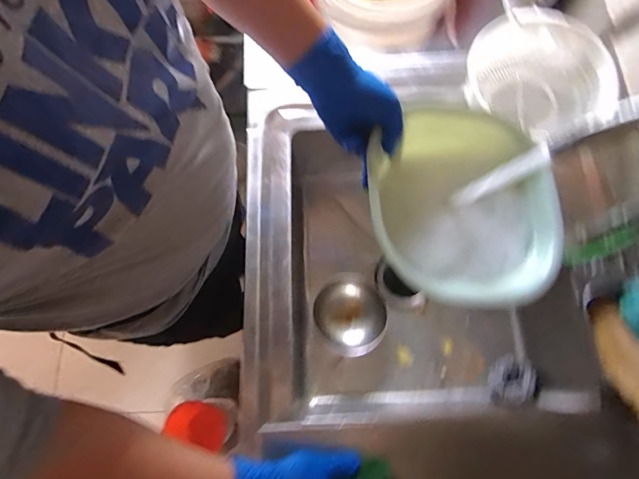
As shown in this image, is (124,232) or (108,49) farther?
(124,232)

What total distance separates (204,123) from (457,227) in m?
0.321

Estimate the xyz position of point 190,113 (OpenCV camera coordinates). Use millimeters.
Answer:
(-106, -104, 319)

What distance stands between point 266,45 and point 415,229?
0.281 metres

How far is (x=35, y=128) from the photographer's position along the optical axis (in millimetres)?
185

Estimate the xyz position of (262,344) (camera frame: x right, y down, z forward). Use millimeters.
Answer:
(-81, 149, 547)

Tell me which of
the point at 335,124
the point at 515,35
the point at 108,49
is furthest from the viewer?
the point at 515,35

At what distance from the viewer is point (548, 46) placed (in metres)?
0.672

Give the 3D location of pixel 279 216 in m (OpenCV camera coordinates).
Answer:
(-0.063, -0.036, 0.607)

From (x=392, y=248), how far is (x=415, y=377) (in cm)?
39.9

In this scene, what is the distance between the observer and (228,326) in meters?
0.915

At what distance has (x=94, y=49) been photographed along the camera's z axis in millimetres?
214

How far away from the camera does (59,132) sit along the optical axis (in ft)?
0.640

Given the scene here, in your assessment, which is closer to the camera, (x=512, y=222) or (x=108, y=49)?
(x=108, y=49)

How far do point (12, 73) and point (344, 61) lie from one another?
301mm

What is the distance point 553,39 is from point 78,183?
30.04 inches

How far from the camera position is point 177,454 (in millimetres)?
334

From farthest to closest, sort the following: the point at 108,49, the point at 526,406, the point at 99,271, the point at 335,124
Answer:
1. the point at 526,406
2. the point at 335,124
3. the point at 99,271
4. the point at 108,49

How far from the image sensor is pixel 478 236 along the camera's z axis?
0.485 metres

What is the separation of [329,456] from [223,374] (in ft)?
2.013

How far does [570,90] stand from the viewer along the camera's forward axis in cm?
65.0

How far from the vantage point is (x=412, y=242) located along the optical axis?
1.649 ft

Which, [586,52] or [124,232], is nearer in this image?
[124,232]
